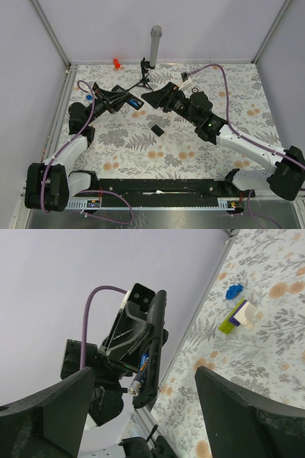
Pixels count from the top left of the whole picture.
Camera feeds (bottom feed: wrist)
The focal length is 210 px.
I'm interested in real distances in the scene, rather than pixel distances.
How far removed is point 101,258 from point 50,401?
63.1cm

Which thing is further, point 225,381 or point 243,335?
point 243,335

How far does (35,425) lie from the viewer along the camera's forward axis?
7.0cm

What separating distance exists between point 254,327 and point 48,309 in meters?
0.570

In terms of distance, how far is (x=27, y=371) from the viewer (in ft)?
2.053

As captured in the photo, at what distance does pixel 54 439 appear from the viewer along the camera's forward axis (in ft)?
0.276

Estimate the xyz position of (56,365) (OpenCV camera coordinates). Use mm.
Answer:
(-310, 70, 653)

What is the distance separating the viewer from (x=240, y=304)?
20.04 inches

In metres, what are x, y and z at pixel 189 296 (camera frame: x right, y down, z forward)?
(0.138, -0.176, 0.780)

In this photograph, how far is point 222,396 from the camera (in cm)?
9.8

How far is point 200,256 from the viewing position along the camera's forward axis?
29.91 inches

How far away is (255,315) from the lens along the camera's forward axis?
49.7 cm

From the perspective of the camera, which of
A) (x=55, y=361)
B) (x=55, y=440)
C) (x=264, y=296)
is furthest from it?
(x=55, y=361)

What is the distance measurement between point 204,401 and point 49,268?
2.027 ft

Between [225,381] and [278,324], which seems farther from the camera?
[278,324]

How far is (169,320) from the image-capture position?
2.534ft

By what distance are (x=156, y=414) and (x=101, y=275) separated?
0.482 metres
